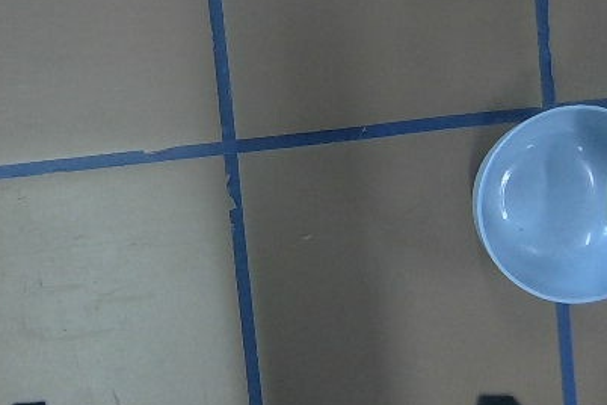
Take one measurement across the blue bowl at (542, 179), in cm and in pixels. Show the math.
Real size ≈ 13.6 cm
Edge pixels: (553, 301), (555, 109)
Size in pixels = √((555 - 553)² + (301 - 109)²) = 192 px
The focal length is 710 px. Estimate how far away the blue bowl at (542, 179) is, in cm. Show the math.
Depth = focal length × real size / size in pixels = 710 × 13.6 / 192 = 50.3 cm
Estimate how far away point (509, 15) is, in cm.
51.6
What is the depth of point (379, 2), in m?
0.514
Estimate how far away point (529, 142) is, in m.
0.520
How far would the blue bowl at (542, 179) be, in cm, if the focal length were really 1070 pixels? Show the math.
Depth = focal length × real size / size in pixels = 1070 × 13.6 / 192 = 75.8 cm
